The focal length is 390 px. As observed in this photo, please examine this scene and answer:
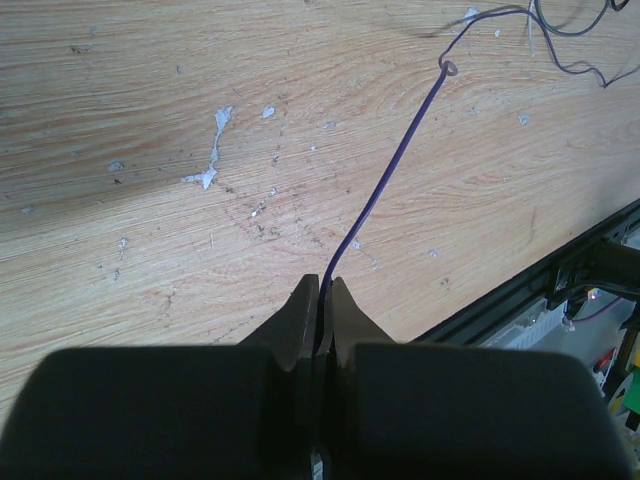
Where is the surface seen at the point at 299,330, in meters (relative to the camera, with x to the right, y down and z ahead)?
(-0.005, 0.020, 0.090)

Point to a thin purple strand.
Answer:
[386,178]

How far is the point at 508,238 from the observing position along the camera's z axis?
0.381 metres

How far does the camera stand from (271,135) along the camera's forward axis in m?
0.199

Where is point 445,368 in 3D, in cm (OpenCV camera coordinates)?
(1.1, 1.1, 3.3)

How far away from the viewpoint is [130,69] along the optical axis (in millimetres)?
154

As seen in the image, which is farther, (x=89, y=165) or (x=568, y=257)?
(x=568, y=257)

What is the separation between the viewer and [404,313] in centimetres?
31.9

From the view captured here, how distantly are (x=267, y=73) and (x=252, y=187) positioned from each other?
0.183ft

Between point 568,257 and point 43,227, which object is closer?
point 43,227

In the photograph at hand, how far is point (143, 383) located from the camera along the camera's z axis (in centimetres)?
3.3

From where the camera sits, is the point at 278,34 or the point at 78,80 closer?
the point at 78,80

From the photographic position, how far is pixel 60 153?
0.149 m

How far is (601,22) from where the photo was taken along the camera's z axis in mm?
351

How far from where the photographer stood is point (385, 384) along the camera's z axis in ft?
0.106

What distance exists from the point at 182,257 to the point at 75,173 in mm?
60

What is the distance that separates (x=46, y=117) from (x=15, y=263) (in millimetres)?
58

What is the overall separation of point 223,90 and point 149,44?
35mm
